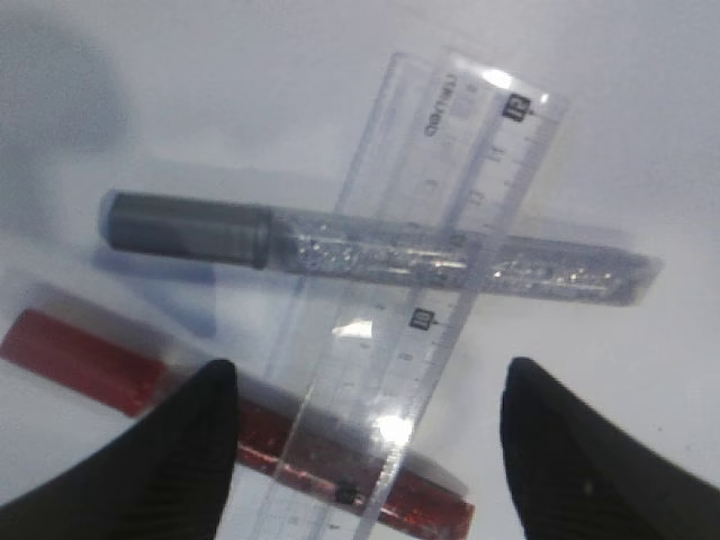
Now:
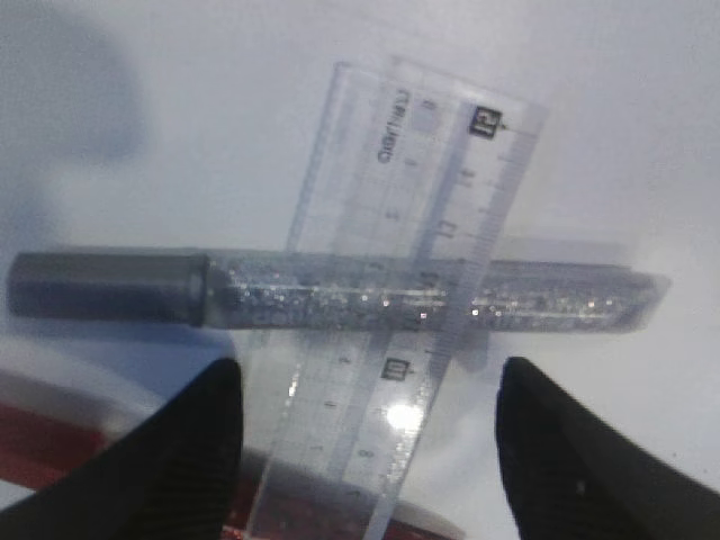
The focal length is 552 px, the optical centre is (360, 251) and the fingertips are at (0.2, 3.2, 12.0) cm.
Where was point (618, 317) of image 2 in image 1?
[615, 290]
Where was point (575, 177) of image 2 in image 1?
[588, 163]
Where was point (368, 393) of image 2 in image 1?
[396, 339]
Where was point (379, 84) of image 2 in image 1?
[428, 73]
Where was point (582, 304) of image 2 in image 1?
[585, 275]
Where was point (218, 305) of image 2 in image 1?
[279, 251]
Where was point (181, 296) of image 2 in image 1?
[250, 241]
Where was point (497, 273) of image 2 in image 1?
[515, 243]
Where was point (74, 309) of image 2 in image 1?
[160, 245]
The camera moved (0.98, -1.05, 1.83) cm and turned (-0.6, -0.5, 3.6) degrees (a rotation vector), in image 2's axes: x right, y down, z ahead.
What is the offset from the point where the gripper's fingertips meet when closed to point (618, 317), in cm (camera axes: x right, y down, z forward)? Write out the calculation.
Match in image 1: (615, 290)
Lens distortion: small
Corrected for the turn = (615, 290) rotated by (0.6, 0.5, -3.6) degrees = (623, 268)
Shift in y = 268 - 317 = -49 px
Pixels from centre = 268 - 251 = 17 px
Depth = (focal length · move down - pixels from centre · move ahead) / shift = (552 · (-1.05) - 17 · 1.83) / (-49) = (-579.6 - 31.11) / (-49) = -610.71 / (-49) = 12.5 cm
Right of the camera = (x - centre x) · depth / focal length = (618 - 360) · 12.5 / 552 = 5.8 cm
Down from the camera = (y - centre y) · depth / focal length = (317 - 251) · 12.5 / 552 = 1.5 cm
From the fingertips = (right, down, depth) - fingertips = (5.8, 1.5, 12.5) - (0.2, 3.2, 12.0) = (5.6, -1.7, 0.5) cm
Would the fingertips close on that exact spot? no
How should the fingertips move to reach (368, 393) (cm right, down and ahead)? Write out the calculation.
Match in image 1: (396, 339)
Lens distortion: small
Corrected for the turn = (396, 339) rotated by (0.6, 0.5, -3.6) degrees = (406, 331)
Shift in y = 331 - 393 = -62 px
Pixels from centre = 331 - 251 = 80 px
Depth = (focal length · move down - pixels from centre · move ahead) / shift = (552 · (-1.05) - 80 · 1.83) / (-62) = (-579.6 - 146.4) / (-62) = -726 / (-62) = 11.7 cm
Right of the camera = (x - centre x) · depth / focal length = (368 - 360) · 11.7 / 552 = 0.2 cm
Down from the camera = (y - centre y) · depth / focal length = (393 - 251) · 11.7 / 552 = 3.0 cm
From the fingertips = (right, down, depth) - fingertips = (0.2, 3.0, 11.7) - (0.2, 3.2, 12.0) = (0.0, -0.2, -0.3) cm
Would the fingertips close on that exact spot? yes
